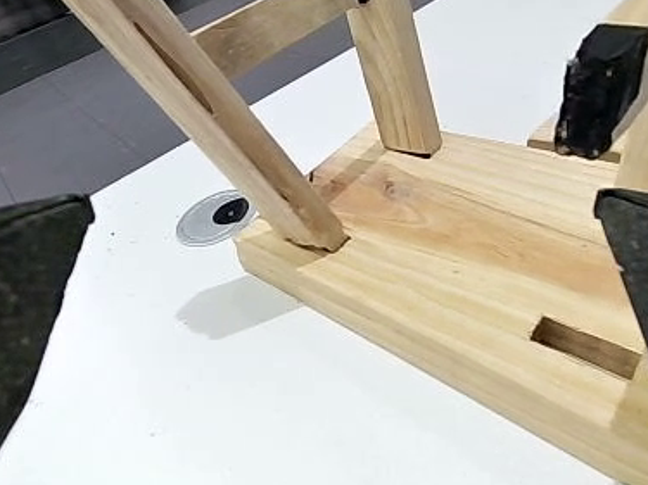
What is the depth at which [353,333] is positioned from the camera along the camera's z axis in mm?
266

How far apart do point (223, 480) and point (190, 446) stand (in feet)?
0.094

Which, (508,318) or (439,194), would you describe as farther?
(439,194)

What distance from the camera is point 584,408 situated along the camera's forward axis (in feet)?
0.570

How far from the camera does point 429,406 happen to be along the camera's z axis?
0.718ft

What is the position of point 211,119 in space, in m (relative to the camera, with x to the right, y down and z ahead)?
(-0.048, -0.053, 0.226)

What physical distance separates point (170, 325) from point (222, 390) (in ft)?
0.233

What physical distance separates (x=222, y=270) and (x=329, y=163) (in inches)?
3.89

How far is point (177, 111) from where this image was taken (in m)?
0.225

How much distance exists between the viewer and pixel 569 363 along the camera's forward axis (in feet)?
0.615

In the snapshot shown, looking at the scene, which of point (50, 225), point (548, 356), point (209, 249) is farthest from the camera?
point (209, 249)

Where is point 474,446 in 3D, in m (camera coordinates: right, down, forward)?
(0.057, 0.076, 0.200)

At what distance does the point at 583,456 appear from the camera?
182 millimetres

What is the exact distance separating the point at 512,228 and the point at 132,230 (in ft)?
0.963

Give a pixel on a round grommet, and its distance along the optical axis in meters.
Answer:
(211,216), 0.401 meters

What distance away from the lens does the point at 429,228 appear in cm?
27.0

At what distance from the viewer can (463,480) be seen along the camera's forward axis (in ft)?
0.632

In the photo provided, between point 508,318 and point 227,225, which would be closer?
point 508,318
